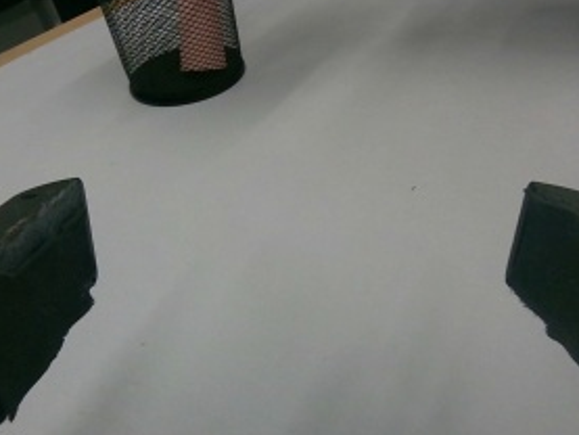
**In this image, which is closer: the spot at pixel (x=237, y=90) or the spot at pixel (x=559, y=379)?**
the spot at pixel (x=559, y=379)

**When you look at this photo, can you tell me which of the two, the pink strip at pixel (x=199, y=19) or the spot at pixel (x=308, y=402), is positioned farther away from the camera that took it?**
the pink strip at pixel (x=199, y=19)

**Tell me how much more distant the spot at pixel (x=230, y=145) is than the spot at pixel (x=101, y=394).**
~10.4 centimetres

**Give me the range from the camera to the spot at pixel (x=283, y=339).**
~16.0 centimetres

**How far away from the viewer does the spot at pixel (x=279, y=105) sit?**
~28.2 centimetres

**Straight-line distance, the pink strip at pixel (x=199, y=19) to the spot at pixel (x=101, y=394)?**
~22.0 centimetres

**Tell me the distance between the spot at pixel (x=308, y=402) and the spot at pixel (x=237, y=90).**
~21.7 centimetres

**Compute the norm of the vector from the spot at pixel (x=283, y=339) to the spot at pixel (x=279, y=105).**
~16.6 centimetres

